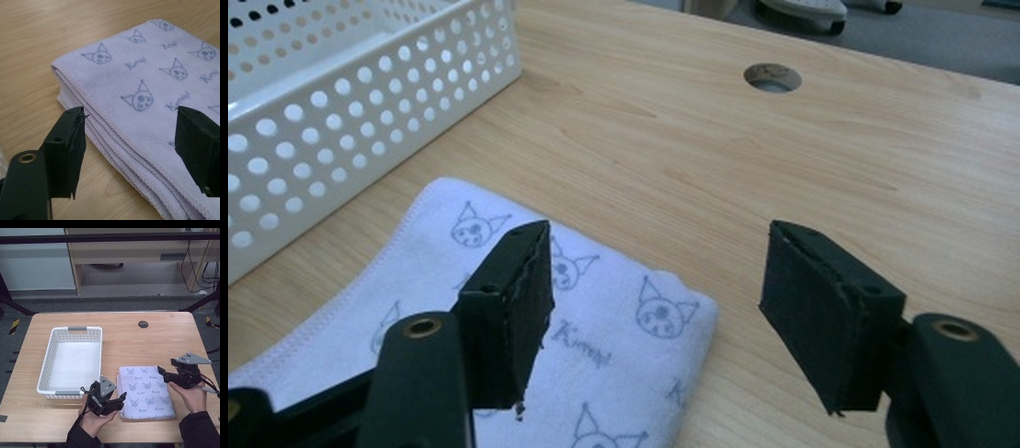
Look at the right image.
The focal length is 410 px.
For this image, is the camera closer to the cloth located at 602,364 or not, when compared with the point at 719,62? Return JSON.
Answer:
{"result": true}
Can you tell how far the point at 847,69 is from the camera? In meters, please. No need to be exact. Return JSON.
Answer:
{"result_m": 0.36}
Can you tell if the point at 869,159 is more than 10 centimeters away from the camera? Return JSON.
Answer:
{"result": true}
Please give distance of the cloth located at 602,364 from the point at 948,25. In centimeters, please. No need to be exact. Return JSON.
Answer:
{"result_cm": 212}
